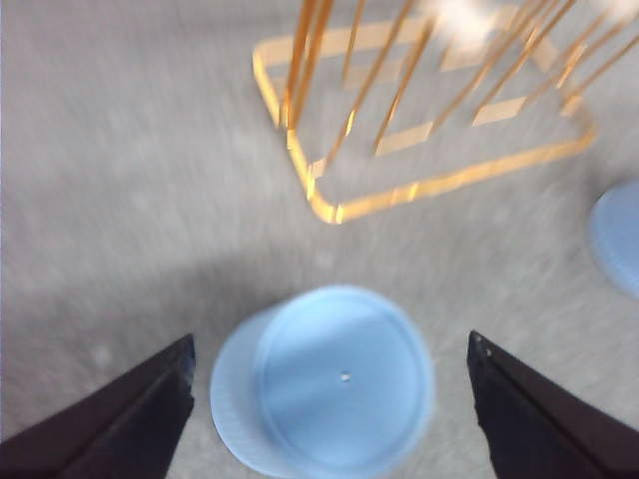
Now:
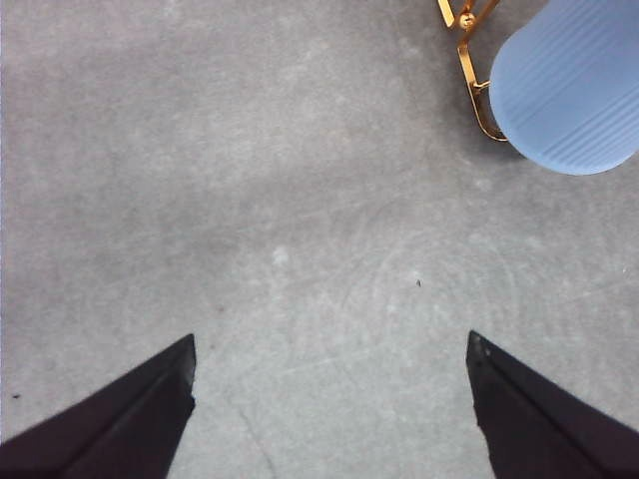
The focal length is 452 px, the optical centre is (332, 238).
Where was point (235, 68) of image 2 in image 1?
[59, 164]
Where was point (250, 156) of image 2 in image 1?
[71, 250]
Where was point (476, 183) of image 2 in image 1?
[318, 260]
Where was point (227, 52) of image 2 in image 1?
[51, 149]
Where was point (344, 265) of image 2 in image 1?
hidden
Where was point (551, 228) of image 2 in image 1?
[394, 300]
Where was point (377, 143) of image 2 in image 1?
[215, 229]
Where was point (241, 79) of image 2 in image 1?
[65, 174]
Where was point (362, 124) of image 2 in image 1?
[199, 211]
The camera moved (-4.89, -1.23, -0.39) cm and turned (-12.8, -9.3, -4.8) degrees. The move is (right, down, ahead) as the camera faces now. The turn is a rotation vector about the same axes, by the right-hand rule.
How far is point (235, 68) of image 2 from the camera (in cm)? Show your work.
In image 1: (59, 164)
Lens distortion: small
Without the rotation = (59, 164) rotated by (12.8, 9.3, 4.8) degrees = (148, 45)
Disparity in x = 148 - 235 = -87 px
Pixels from centre = 148 - 332 = -184 px
Depth = (focal length × move right - pixels from centre × move ahead) / disparity = (452 × (-4.89) - (-184) × (-0.39)) / (-87) = (-2210.28 - 71.76) / (-87) = -2282.04 / (-87) = 26.2 cm
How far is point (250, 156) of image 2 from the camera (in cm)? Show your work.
In image 1: (71, 250)
Lens distortion: small
Without the rotation = (71, 250) rotated by (12.8, 9.3, 4.8) degrees = (161, 133)
Disparity in x = 161 - 250 = -89 px
Pixels from centre = 161 - 332 = -171 px
Depth = (focal length × move right - pixels from centre × move ahead) / disparity = (452 × (-4.89) - (-171) × (-0.39)) / (-89) = (-2210.28 - 66.69) / (-89) = -2276.97 / (-89) = 25.6 cm
